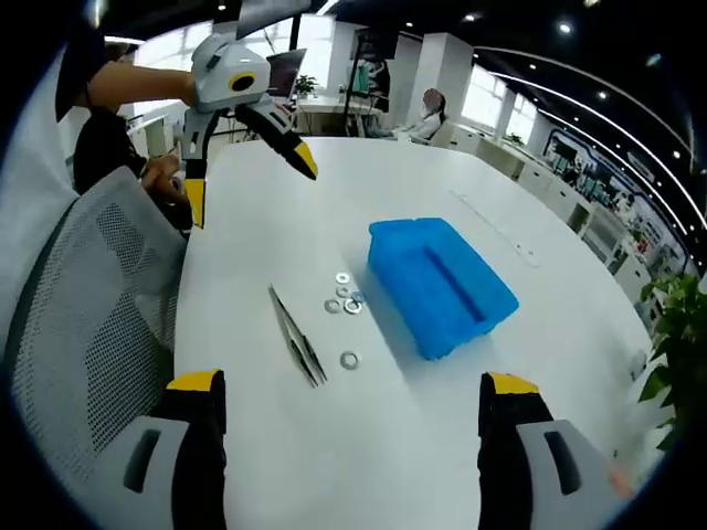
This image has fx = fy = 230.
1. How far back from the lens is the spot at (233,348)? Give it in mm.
about 190 mm
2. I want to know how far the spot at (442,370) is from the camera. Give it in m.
about 0.207 m
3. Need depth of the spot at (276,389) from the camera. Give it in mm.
about 173 mm
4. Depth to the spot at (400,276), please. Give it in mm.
about 234 mm
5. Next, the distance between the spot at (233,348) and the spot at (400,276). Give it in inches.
about 7.1 in
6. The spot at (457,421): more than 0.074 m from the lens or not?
yes
